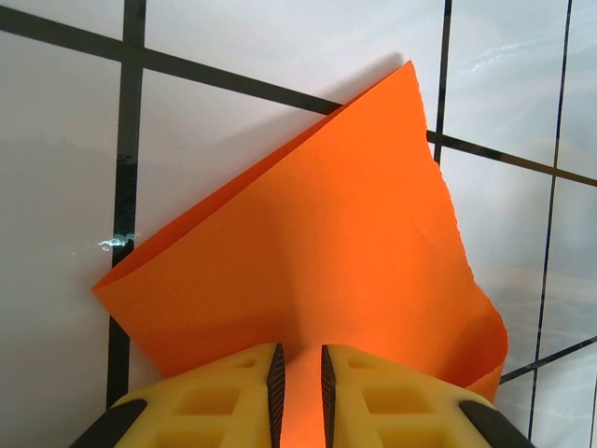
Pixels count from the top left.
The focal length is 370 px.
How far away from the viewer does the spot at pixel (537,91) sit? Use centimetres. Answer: Roughly 16.9 cm.
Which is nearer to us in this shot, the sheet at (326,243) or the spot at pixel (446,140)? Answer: The sheet at (326,243), it seems.
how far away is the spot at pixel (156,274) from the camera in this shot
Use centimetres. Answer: Maybe 7.4 cm.
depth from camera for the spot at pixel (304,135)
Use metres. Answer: Estimated at 0.095 m.
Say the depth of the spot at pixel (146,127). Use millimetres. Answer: It's 74 mm away.
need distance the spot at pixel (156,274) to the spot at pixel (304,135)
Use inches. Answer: Looks like 1.9 in.
